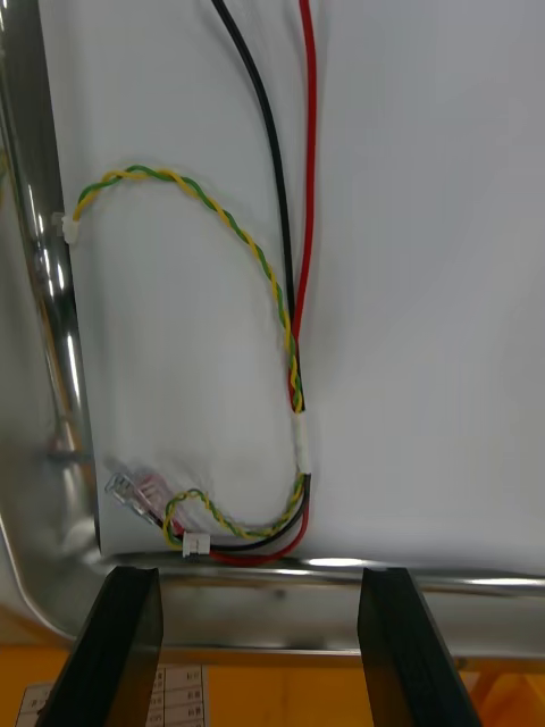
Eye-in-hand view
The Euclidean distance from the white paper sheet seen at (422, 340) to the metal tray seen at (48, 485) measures 11.7 centimeters.
